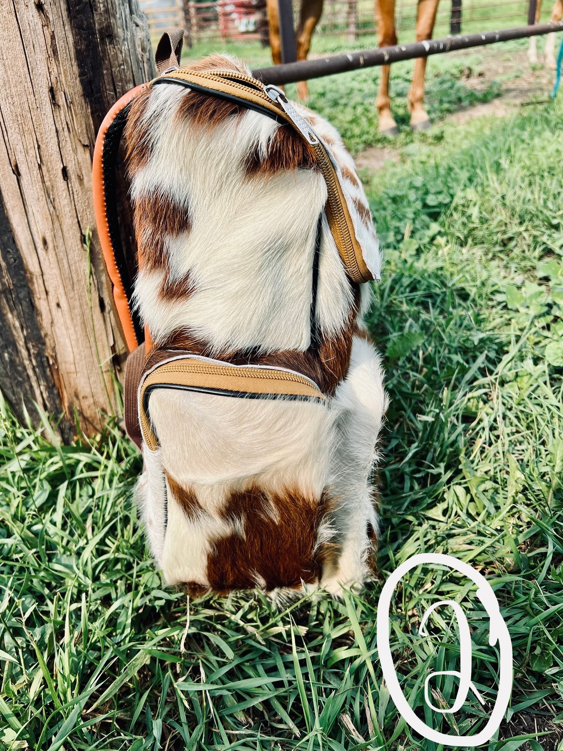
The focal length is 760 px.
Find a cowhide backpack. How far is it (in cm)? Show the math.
Pixel: (242, 331)
Endpoints: (179, 34), (278, 592)
Apparent size = sqrt((278 - 179)**2 + (592 - 34)**2) = 567 px
True size ~ 45.0 cm
Depth = focal length * true size / apparent size = 760 * 45.0 / 567 = 60.3 cm
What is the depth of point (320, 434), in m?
0.603
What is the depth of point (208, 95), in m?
0.575
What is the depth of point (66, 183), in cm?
71.6
